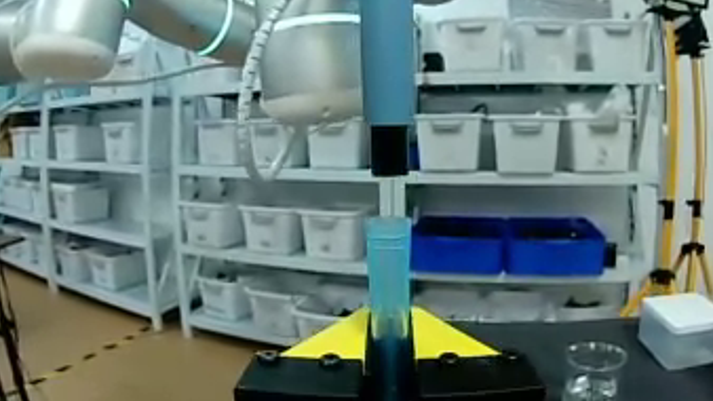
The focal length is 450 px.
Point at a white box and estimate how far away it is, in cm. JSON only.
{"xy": [526, 138], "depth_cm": 170.0}
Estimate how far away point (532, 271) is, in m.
1.72
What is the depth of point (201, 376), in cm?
173.6
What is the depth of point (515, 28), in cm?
182.4
